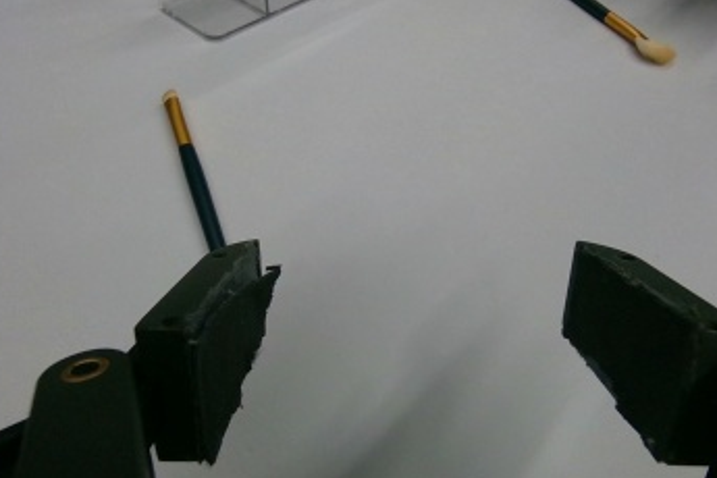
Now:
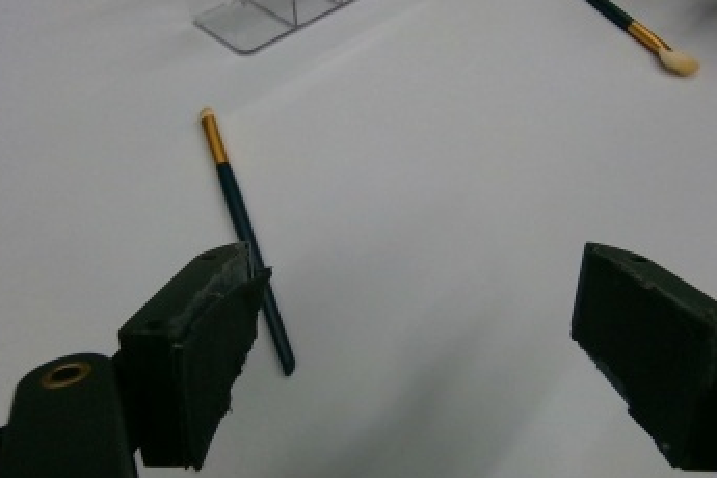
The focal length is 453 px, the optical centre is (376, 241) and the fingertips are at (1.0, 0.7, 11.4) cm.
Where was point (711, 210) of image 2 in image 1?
[694, 198]
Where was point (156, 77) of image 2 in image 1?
[120, 62]
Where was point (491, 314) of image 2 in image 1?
[486, 315]
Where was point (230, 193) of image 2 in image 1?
[194, 175]
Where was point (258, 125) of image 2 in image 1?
[226, 110]
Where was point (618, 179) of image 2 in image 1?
[600, 168]
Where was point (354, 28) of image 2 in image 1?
[327, 16]
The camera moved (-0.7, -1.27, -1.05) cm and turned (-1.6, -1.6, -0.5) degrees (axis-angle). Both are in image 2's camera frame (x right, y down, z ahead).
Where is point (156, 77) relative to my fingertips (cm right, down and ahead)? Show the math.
Same point in image 1: (120, 62)
Lens distortion: small
Corrected for the turn = (120, 62) rotated by (1.6, 1.6, 0.5) degrees = (135, 48)
Shift in y = 48 − 77 = -29 px
Pixels from centre = 48 − 241 = -193 px
Depth = (focal length × move down − pixels from centre × move ahead) / shift = (453 × (-1.27) − (-193) × (-1.05)) / (-29) = (-575.31 − 202.65) / (-29) = -777.96 / (-29) = 26.8 cm
Right of the camera = (x − centre x) × depth / focal length = (156 − 376) × 26.8 / 453 = -13.0 cm
Down from the camera = (y − centre y) × depth / focal length = (77 − 241) × 26.8 / 453 = -9.7 cm
Offset = (right, down, depth) − fingertips = (-13.0, -9.7, 26.8) − (1.0, 0.7, 11.4) = (-14.0, -10.4, 15.4) cm
Between the fingers? no
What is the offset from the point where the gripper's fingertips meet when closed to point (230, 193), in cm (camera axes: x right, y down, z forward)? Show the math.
Same point in image 1: (194, 175)
Lens distortion: small
Corrected for the turn = (194, 175) rotated by (1.6, 1.6, 0.5) degrees = (208, 161)
Shift in y = 161 − 193 = -32 px
Pixels from centre = 161 − 241 = -80 px
Depth = (focal length × move down − pixels from centre × move ahead) / shift = (453 × (-1.27) − (-80) × (-1.05)) / (-32) = (-575.31 − 84) / (-32) = -659.31 / (-32) = 20.6 cm
Right of the camera = (x − centre x) × depth / focal length = (230 − 376) × 20.6 / 453 = -6.6 cm
Down from the camera = (y − centre y) × depth / focal length = (193 − 241) × 20.6 / 453 = -2.2 cm
Offset = (right, down, depth) − fingertips = (-6.6, -2.2, 20.6) − (1.0, 0.7, 11.4) = (-7.6, -2.9, 9.2) cm
Between the fingers? no
